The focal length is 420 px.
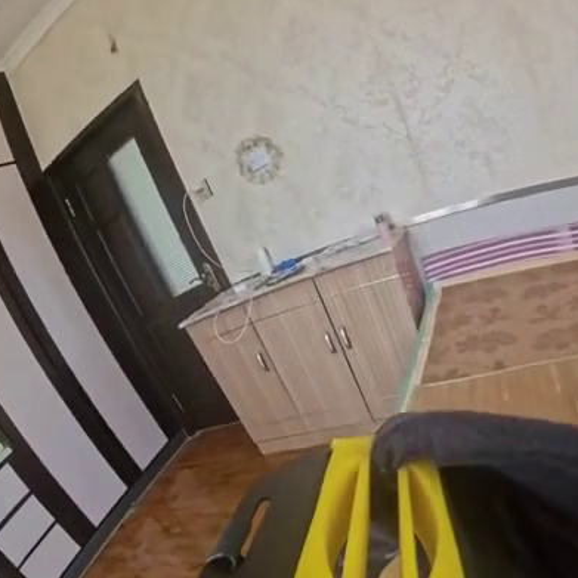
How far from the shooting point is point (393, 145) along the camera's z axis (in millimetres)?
1954

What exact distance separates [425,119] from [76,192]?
2.342 metres

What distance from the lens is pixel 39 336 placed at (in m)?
2.458

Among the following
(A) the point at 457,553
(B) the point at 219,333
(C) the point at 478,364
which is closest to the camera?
(A) the point at 457,553

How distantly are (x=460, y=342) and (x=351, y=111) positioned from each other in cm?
126.1

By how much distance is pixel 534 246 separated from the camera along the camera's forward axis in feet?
5.773

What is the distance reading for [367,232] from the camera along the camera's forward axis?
2.081 meters

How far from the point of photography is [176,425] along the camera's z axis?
3116 mm

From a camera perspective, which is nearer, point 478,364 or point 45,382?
point 478,364

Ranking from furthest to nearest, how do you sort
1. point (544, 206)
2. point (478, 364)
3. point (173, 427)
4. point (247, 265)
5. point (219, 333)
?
point (173, 427) > point (247, 265) > point (219, 333) > point (544, 206) > point (478, 364)

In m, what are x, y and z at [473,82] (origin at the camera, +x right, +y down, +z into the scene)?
(0.746, -0.986, 1.724)

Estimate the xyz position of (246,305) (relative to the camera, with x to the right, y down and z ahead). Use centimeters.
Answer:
(-19.8, 7.0, 199.1)

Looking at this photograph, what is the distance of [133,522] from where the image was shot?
7.586ft

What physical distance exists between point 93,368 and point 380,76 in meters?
2.387

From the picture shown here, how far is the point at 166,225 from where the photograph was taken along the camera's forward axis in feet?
8.763

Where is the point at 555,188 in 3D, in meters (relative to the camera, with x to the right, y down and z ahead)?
(1.150, -0.540, 1.681)

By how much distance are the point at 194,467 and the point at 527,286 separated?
7.597 feet

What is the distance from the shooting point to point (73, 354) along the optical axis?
261.5cm

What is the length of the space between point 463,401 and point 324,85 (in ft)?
5.482

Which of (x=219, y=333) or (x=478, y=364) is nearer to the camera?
(x=478, y=364)

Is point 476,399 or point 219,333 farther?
point 219,333

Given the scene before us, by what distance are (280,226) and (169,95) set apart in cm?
104.3

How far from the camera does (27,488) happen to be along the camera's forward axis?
2000mm
